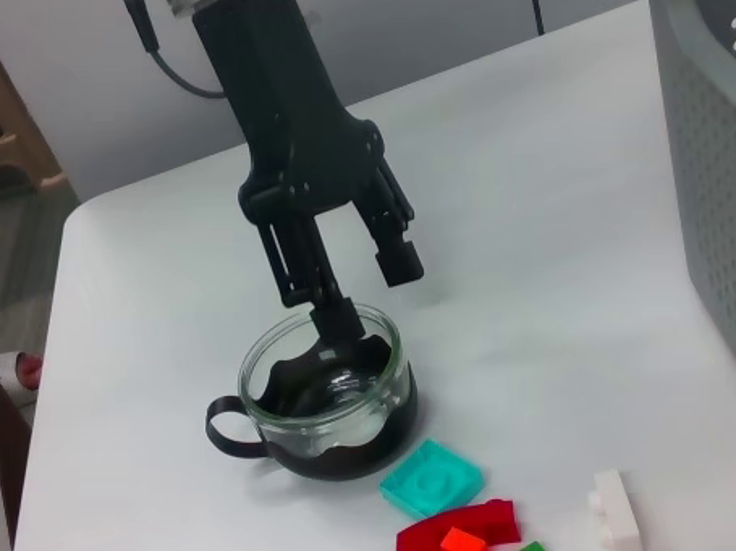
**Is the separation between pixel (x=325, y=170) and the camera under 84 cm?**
Yep.

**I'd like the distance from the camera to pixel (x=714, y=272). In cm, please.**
Around 39.7 cm.

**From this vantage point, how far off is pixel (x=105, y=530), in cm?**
Around 45.0 cm.

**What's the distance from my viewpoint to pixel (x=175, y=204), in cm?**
Around 67.6 cm.

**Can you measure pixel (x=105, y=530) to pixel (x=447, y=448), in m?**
Around 0.163 m.

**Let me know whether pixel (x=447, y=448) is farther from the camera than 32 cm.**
Yep.

